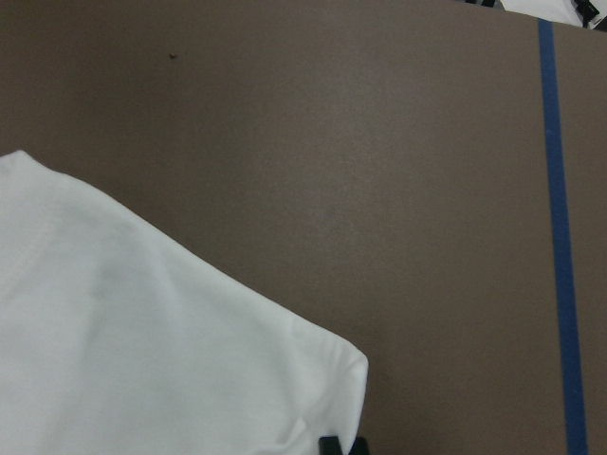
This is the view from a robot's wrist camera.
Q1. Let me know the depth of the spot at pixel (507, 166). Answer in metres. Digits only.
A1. 0.242

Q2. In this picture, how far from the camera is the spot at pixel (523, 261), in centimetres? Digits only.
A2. 22.4

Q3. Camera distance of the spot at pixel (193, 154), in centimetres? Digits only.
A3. 21.7

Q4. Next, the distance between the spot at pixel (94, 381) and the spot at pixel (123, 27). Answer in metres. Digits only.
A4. 0.181

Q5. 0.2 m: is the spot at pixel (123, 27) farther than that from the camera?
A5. Yep

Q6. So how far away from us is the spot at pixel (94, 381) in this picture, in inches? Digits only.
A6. 6.9

